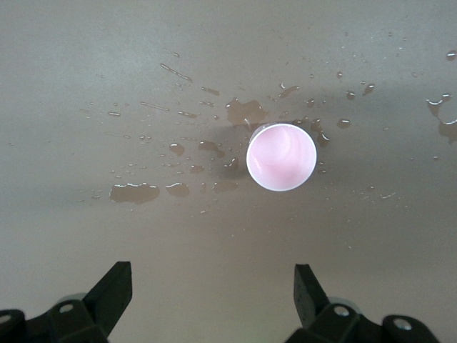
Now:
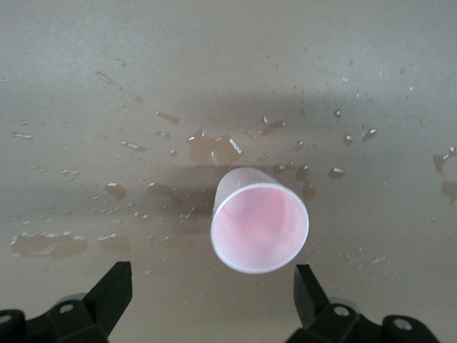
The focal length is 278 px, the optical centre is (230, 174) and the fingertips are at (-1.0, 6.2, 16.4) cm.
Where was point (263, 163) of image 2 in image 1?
[283, 119]
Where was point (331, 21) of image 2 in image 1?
[327, 3]
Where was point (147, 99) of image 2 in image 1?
[195, 79]
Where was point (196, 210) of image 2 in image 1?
[236, 160]
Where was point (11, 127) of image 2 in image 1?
[107, 108]
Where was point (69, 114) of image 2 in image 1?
[144, 95]
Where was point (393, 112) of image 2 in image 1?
[386, 69]
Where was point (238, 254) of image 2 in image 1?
[268, 181]
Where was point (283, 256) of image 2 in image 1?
[300, 179]
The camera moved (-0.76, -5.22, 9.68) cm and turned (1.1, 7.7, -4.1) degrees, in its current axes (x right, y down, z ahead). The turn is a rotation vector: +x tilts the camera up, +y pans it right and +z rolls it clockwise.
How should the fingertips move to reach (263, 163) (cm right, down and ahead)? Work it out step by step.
Match in image 1: (283, 119)
Lens distortion: small
Without the rotation = (283, 119) rotated by (-1.1, -7.7, 4.1) degrees = (248, 128)
Parallax in y = 128 - 163 = -35 px
Pixels from centre = 128 - 174 = -46 px
Depth = (focal length · move down - pixels from centre · move ahead) / parallax = (278 · (-5.22) - (-46) · 9.68) / (-35) = (-1451.16 - (-445.28)) / (-35) = -1005.88 / (-35) = 28.7 cm
Right of the camera = (x - centre x) · depth / focal length = (263 - 230) · 28.7 / 278 = 3.4 cm
Down from the camera = (y - centre y) · depth / focal length = (163 - 174) · 28.7 / 278 = -1.1 cm
From the fingertips = (right, down, depth) - fingertips = (3.4, -1.1, 28.7) - (-1.0, 6.2, 16.4) = (4.4, -7.3, 12.3) cm
Would closing now pinch that exact spot? no
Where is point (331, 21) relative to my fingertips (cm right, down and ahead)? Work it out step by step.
Match in image 1: (327, 3)
Lens distortion: small
Without the rotation = (327, 3) rotated by (-1.1, -7.7, 4.1) degrees = (297, 22)
Parallax in x = 297 - 331 = -34 px
Pixels from centre = 297 - 230 = 67 px
Depth = (focal length · move right - pixels from centre · move ahead) / parallax = (278 · (-0.76) - 67 · 9.68) / (-34) = (-211.28 - 648.56) / (-34) = -859.84 / (-34) = 25.3 cm
Right of the camera ≈ 9.3 cm
Down from the camera ≈ -14.1 cm
From the fingertips = (right, down, depth) - fingertips = (9.3, -14.1, 25.3) - (-1.0, 6.2, 16.4) = (10.3, -20.3, 8.9) cm
Would closing now pinch that exact spot? no
